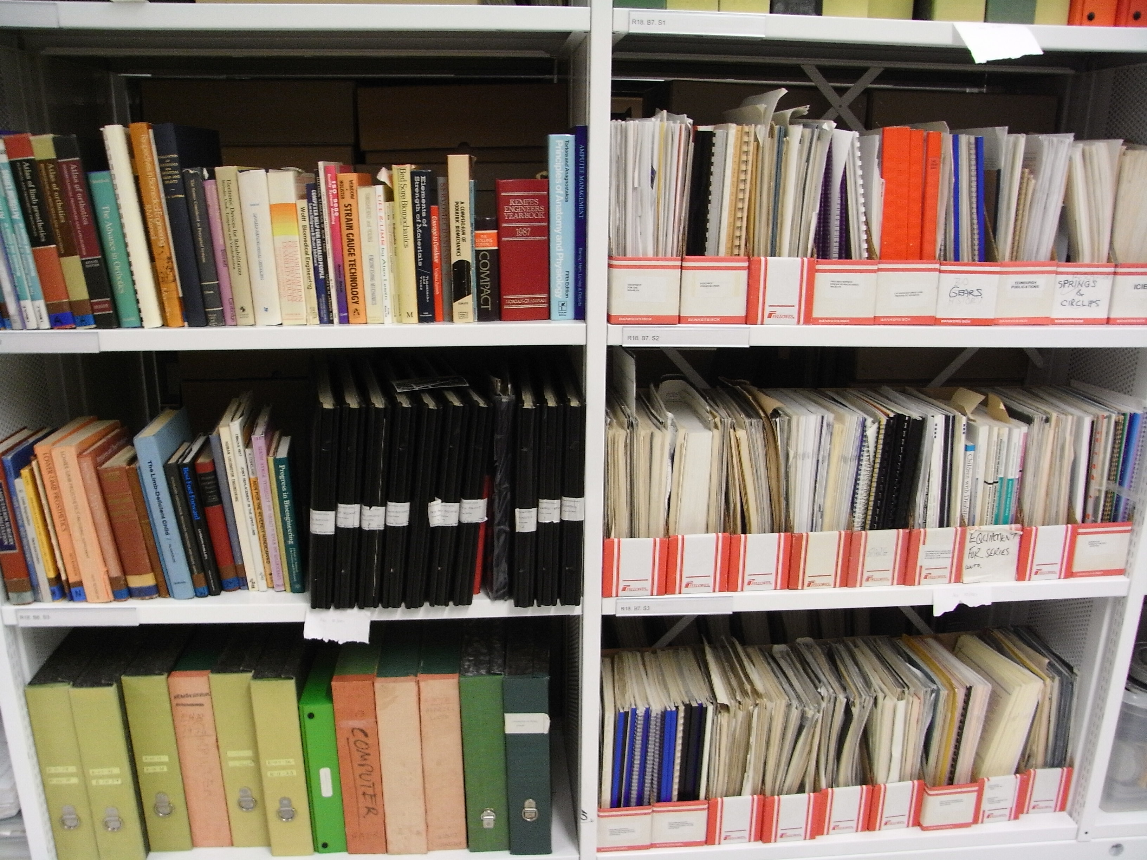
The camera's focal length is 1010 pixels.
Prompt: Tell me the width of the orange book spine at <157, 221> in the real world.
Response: 0.1 ft

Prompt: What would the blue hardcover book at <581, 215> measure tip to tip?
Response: 1.0 ft

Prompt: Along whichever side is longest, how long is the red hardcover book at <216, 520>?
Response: 0.8 ft

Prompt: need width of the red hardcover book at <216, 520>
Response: 0.1 ft

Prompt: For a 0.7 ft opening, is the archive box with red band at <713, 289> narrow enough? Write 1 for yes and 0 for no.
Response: 1

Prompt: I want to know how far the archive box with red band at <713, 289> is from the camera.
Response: 5.1 ft

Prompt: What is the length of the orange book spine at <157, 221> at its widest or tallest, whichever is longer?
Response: 1.0 ft

